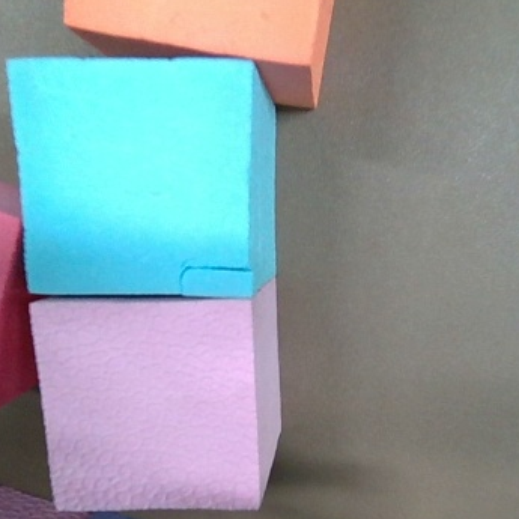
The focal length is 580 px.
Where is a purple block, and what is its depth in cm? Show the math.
Position in the image: (161, 387)
Opposite edges: (152, 298), (168, 507)
Apparent span = √((168 − 152)² + (507 − 298)²) = 210 px
Actual span ≈ 5.9 cm
Depth = focal length × actual span ÷ apparent span = 580 × 5.9 ÷ 210 = 16.3 cm
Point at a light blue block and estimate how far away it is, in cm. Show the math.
Position in the image: (148, 155)
Opposite edges: (141, 59), (141, 294)
Apparent span = 294 − 59 = 235 px
Actual span ≈ 5.7 cm
Depth = focal length × actual span ÷ apparent span = 580 × 5.7 ÷ 235 = 14.1 cm
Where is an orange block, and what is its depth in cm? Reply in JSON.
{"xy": [268, 23], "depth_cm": 14.0}
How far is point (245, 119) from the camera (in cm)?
14.4
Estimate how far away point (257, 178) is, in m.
0.16
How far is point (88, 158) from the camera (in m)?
0.14
